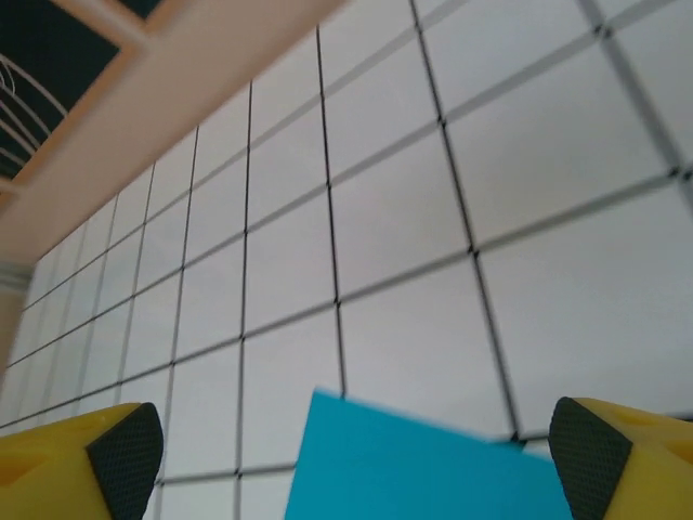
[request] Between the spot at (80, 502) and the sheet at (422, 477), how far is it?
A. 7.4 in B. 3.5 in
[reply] A. 7.4 in
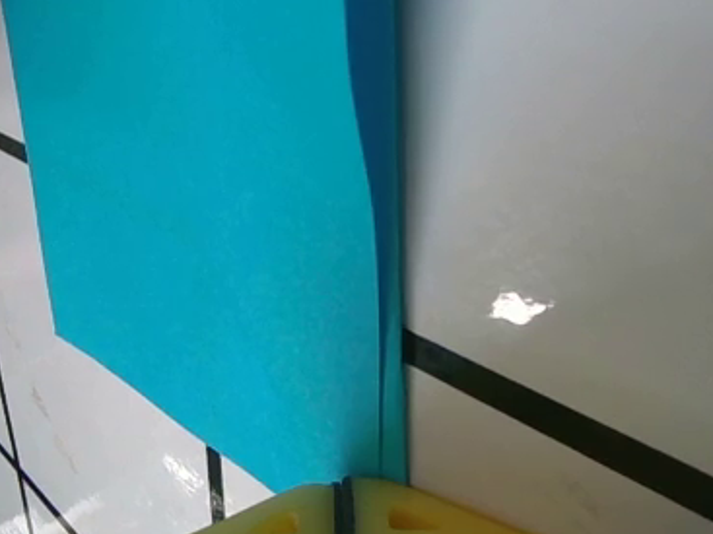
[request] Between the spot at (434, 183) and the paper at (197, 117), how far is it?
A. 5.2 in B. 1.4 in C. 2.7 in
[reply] B. 1.4 in
